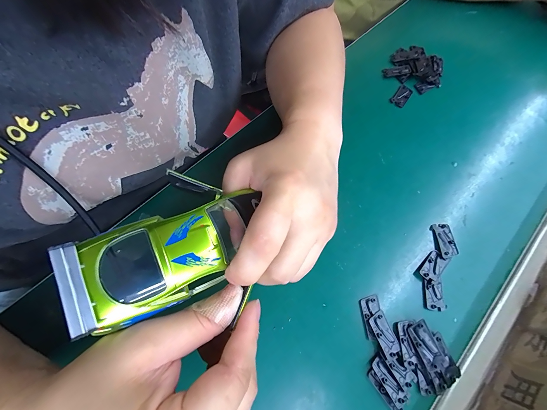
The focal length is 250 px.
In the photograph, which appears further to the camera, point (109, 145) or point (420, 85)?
point (420, 85)

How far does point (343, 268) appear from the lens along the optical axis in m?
0.23

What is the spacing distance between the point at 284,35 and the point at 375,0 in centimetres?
40.8

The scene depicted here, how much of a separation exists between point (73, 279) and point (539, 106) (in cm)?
50.3

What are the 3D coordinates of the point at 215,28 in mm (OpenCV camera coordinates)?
(-49, -149, 211)

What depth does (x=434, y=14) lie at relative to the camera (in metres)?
0.40

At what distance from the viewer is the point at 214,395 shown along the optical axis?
0.11 m

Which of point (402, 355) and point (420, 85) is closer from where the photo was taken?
point (402, 355)

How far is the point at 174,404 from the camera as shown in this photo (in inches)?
4.12

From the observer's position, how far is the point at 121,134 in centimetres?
20.1

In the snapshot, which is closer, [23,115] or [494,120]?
[23,115]

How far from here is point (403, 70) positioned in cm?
32.3

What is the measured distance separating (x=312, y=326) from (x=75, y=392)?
0.16 metres

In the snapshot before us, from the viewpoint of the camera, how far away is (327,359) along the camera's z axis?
0.20 m

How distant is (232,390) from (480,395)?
207 millimetres

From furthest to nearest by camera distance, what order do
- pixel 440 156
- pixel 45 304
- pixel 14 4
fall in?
pixel 440 156 → pixel 45 304 → pixel 14 4

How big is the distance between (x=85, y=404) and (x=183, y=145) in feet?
0.65

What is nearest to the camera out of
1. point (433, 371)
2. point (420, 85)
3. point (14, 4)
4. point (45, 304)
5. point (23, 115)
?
point (14, 4)

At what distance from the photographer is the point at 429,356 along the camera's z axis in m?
0.20

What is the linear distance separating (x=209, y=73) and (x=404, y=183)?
223 millimetres

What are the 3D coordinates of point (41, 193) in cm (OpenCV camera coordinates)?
(-16.9, -0.8, 18.4)

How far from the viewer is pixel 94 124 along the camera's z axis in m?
0.19

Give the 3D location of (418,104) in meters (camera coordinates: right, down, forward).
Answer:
(0.182, -0.126, 0.313)
